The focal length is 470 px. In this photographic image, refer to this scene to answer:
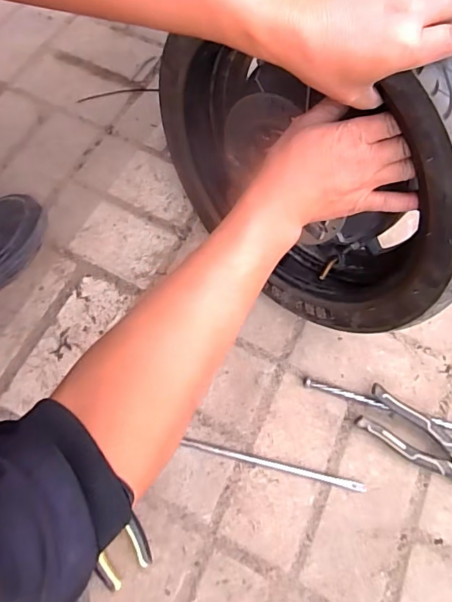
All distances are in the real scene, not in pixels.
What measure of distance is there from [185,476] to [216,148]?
384 millimetres

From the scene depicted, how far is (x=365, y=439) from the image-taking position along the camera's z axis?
0.594 meters

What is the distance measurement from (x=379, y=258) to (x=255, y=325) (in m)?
0.191

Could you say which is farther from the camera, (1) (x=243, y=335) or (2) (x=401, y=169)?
(1) (x=243, y=335)

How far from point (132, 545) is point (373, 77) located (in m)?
0.527

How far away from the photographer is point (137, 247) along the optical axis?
658mm

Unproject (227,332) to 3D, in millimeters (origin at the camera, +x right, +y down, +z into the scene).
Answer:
(3, 15, 334)

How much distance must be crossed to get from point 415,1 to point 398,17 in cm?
1.9

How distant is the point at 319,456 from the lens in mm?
591

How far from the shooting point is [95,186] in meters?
0.681

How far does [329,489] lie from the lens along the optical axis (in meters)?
0.582

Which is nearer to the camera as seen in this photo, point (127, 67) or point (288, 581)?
point (288, 581)

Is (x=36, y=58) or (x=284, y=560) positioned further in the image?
(x=36, y=58)

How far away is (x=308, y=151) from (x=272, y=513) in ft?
1.368

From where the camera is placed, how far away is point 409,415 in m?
0.575

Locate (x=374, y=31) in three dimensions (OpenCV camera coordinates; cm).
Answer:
(9.2, -16.9, 25.3)

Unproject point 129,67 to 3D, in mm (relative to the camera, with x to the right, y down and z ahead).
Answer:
(-163, -403, 732)

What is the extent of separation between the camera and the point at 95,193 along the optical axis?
67.8 centimetres

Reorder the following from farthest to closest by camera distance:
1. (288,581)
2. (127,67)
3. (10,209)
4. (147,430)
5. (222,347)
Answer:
(127,67)
(10,209)
(288,581)
(222,347)
(147,430)

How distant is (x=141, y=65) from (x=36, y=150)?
0.223 metres

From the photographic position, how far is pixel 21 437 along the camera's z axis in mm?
283

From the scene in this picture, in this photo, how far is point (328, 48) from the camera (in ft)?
0.850

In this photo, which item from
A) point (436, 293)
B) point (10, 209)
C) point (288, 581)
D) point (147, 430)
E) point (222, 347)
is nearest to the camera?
point (147, 430)
